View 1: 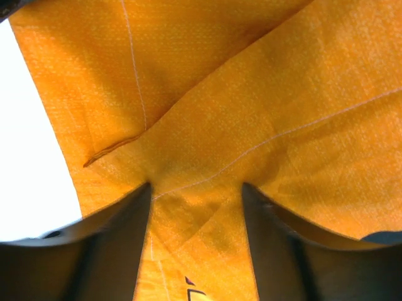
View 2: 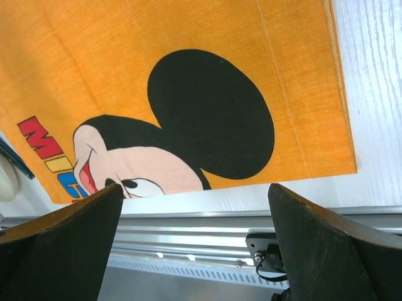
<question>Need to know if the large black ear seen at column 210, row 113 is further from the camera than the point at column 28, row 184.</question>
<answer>No.</answer>
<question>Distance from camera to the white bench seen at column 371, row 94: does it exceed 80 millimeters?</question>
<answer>Yes.</answer>
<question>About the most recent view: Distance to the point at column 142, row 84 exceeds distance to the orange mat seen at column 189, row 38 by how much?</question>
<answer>It's 48 millimeters farther away.</answer>
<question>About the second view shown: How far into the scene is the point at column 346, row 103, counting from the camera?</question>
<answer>220 millimeters.</answer>
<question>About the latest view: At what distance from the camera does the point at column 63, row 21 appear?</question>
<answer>287 millimeters from the camera.</answer>
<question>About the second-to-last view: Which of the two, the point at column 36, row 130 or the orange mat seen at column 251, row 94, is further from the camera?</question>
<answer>The point at column 36, row 130, by depth.</answer>
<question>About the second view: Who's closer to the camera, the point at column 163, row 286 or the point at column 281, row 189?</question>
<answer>The point at column 281, row 189 is nearer the lens.</answer>
